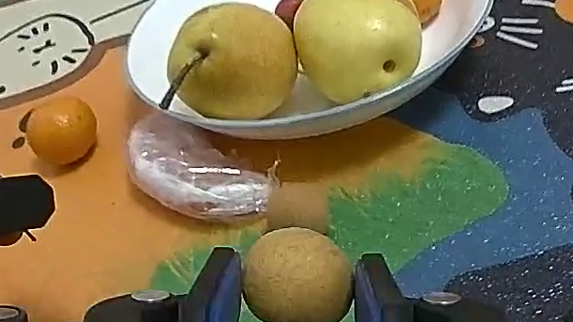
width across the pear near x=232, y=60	6.1 centimetres
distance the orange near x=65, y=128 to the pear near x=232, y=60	12.3 centimetres
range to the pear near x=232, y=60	31.0 centimetres
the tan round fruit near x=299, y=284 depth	13.3 centimetres
